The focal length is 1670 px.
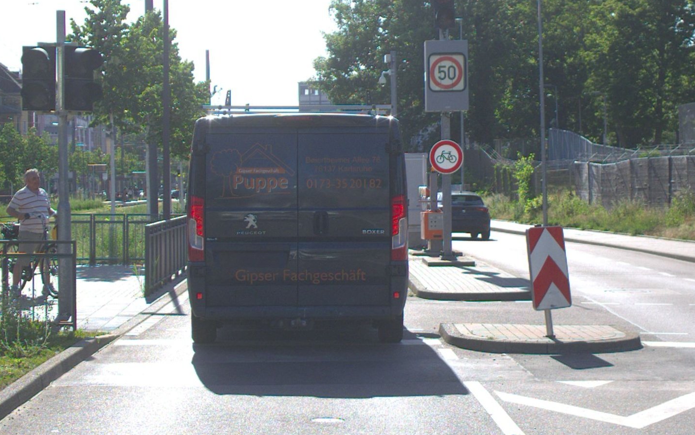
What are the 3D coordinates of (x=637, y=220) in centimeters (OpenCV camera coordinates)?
(869, 10, 5014)

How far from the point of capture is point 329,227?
14.6 m

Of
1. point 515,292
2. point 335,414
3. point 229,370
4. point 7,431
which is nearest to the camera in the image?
point 7,431

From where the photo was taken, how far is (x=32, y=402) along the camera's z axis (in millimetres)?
11252

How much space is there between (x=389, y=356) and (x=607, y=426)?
14.6ft

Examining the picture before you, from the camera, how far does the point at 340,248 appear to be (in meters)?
14.7

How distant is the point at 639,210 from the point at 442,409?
139ft

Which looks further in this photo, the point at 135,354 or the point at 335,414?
the point at 135,354

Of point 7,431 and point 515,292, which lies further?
point 515,292

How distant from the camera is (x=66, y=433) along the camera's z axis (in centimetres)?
1017

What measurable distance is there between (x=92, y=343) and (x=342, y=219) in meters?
2.52

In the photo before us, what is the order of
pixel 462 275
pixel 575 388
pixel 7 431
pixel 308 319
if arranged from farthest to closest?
pixel 462 275
pixel 308 319
pixel 575 388
pixel 7 431

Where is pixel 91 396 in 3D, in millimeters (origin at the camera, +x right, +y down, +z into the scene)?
(-1841, 1275, 11953)

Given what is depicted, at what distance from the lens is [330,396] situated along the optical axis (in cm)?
1211

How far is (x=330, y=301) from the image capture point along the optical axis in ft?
48.0

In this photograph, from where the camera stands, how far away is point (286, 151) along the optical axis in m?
14.7

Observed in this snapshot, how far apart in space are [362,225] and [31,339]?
3.22 m

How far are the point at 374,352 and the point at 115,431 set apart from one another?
17.2 ft

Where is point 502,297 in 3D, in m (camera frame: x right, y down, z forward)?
(2.06, 1.05, 22.16)

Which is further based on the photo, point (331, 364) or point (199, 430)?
point (331, 364)

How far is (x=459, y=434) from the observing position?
10336 mm

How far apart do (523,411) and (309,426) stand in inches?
62.6

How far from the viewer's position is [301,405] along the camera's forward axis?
11.7 meters
